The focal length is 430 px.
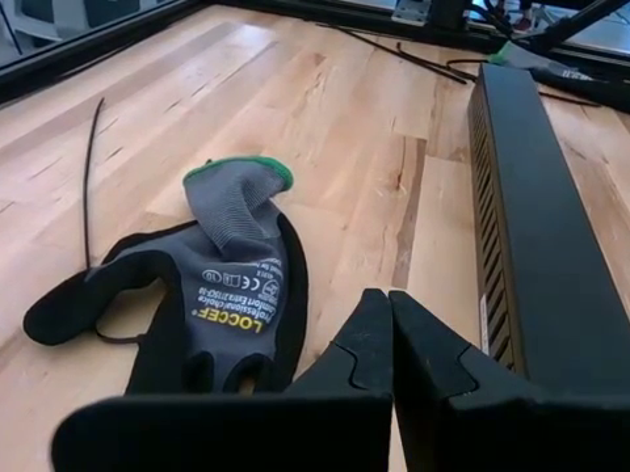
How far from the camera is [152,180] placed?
31.4 cm

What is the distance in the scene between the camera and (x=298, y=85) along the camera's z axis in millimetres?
462

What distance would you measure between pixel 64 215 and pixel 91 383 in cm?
12.8

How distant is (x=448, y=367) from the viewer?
65 millimetres

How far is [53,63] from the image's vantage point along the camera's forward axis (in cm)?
43.5

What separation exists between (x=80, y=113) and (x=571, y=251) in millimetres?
389

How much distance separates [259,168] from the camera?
10.26 inches

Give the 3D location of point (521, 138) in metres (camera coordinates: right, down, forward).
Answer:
(0.149, -0.071, 0.295)

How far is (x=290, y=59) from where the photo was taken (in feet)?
1.704

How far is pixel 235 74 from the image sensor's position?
473 millimetres

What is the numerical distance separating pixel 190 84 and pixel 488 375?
44.5 cm

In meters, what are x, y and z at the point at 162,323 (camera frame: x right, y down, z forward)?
(-0.067, 0.038, 0.193)

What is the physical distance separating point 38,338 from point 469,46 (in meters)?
0.641

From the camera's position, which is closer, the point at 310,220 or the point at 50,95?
the point at 310,220

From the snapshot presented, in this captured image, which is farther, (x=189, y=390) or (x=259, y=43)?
(x=259, y=43)

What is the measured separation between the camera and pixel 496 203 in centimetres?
24.2

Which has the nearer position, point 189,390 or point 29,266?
point 189,390

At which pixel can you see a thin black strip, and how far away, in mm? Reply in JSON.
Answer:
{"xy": [88, 160], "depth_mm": 327}

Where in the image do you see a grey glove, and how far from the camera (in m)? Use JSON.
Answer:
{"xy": [225, 268], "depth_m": 0.220}
